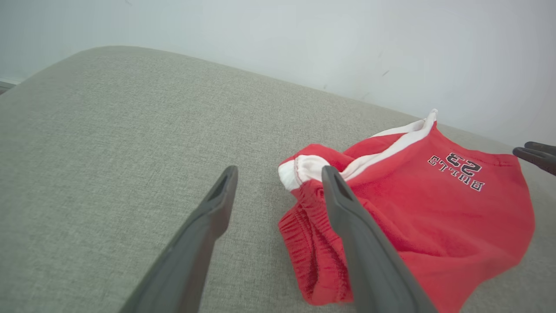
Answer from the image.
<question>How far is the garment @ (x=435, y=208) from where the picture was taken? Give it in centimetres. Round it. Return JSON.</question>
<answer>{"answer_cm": 18}</answer>
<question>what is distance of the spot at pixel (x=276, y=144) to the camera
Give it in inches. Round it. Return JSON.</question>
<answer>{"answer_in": 8}</answer>
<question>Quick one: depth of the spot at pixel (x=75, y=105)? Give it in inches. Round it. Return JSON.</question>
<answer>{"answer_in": 8}</answer>
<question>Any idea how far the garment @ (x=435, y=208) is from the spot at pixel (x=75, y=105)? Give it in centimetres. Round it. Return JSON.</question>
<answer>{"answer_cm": 34}</answer>
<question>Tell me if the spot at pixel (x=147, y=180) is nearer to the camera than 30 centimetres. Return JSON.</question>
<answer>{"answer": true}</answer>
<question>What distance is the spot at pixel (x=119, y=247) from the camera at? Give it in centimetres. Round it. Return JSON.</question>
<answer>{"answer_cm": 12}</answer>
